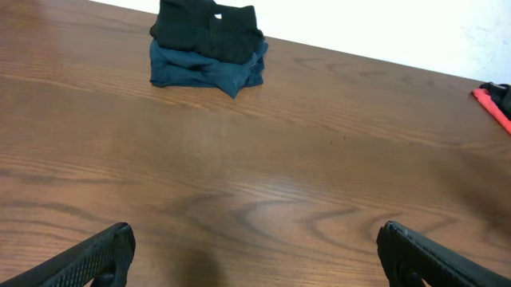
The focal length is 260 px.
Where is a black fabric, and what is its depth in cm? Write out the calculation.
Pixel: (226, 39)
Edge pixels: (156, 22), (262, 37)
Span in pixels = sqrt((262 - 156)**2 + (37 - 22)**2) = 107 px
True span ~ 22.0 cm
Depth = focal length * true span / span in pixels = 260 * 22.0 / 107 = 53.5 cm
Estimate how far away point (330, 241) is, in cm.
39.9
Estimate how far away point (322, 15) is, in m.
0.706
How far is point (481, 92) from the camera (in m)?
0.751
